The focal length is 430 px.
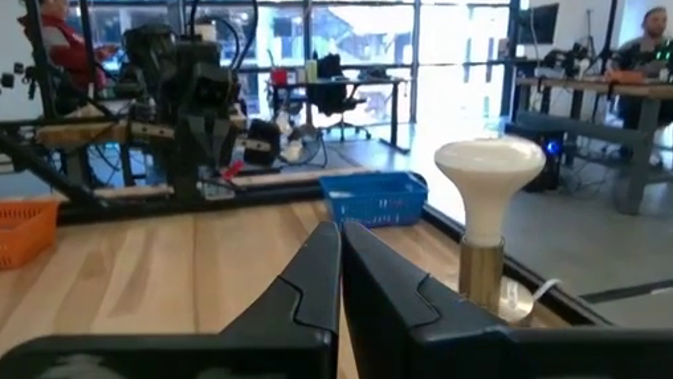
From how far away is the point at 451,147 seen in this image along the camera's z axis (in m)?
0.408

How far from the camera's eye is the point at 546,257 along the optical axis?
2.417 metres

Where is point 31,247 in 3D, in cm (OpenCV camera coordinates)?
(-40.2, 7.6, 54.0)

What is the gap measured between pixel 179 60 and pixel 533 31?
424.0 centimetres

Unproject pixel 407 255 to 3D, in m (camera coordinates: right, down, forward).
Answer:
(0.091, 0.085, 0.575)

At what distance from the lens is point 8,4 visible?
3159 millimetres

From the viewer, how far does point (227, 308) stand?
0.453 metres

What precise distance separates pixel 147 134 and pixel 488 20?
203.35 inches

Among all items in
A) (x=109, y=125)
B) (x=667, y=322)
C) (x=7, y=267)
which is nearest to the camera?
(x=7, y=267)

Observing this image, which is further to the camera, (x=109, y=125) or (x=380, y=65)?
(x=380, y=65)

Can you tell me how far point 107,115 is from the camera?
165.6 centimetres

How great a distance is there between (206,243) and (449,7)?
4834 millimetres

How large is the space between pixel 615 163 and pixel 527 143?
332.6 cm

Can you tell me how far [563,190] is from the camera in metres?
3.519

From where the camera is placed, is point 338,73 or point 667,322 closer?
point 667,322

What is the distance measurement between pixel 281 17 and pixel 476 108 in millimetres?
2463

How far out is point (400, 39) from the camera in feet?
15.556

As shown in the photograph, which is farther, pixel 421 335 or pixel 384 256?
pixel 384 256

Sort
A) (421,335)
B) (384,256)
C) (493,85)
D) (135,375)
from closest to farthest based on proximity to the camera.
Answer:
(135,375), (421,335), (384,256), (493,85)

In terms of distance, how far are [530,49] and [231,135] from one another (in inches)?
168.27

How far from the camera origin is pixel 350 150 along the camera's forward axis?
4419mm

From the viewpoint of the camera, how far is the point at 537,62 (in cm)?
384.3

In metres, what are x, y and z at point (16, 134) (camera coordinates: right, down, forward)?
(-1.205, -0.206, 1.522)
